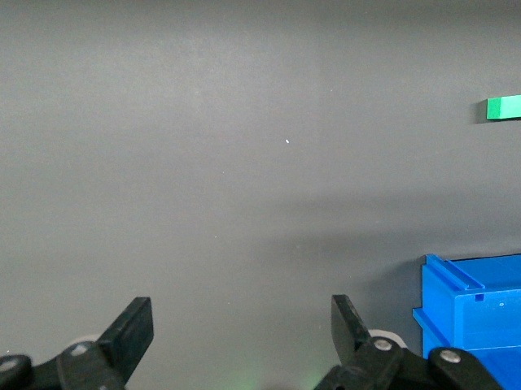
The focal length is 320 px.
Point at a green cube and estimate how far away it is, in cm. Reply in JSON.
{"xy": [505, 107], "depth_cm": 52.0}
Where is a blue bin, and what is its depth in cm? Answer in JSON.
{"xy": [473, 288], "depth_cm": 49.0}
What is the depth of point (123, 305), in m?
0.636
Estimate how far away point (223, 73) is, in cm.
53.9
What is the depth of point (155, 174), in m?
0.578
